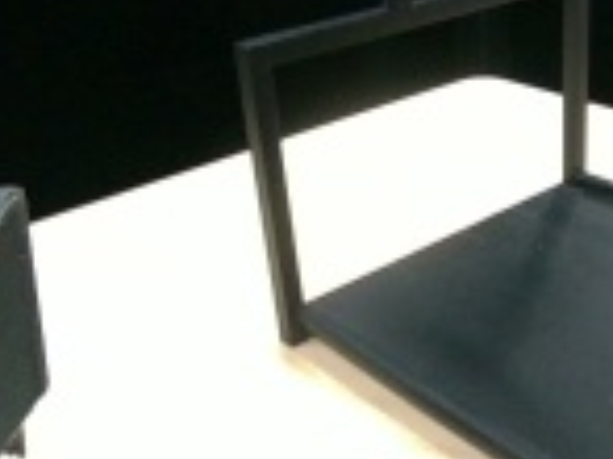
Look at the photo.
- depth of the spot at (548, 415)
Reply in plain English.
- The spot at (548, 415) is at a depth of 31.9 cm.
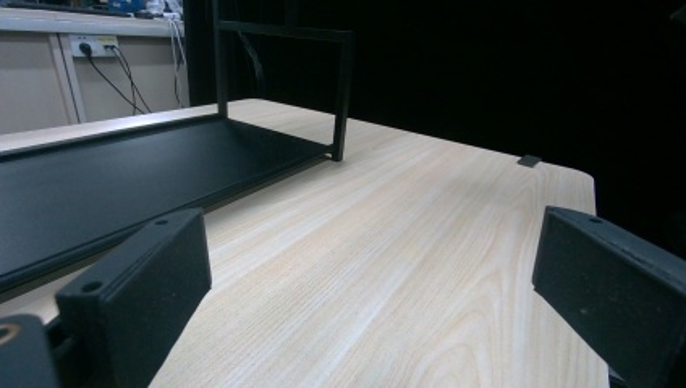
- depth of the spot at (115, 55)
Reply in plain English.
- The spot at (115, 55) is at a depth of 143.5 cm.
